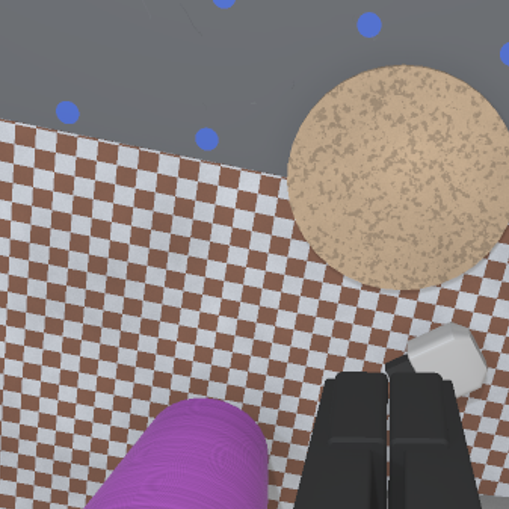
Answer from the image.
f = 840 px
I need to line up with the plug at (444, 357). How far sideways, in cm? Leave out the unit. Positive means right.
2.4
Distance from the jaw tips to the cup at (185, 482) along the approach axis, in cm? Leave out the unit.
14.1
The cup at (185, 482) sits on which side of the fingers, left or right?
left
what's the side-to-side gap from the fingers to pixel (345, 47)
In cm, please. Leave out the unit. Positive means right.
-1.8
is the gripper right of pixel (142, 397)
Yep
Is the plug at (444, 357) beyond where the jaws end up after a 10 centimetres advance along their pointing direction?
Yep
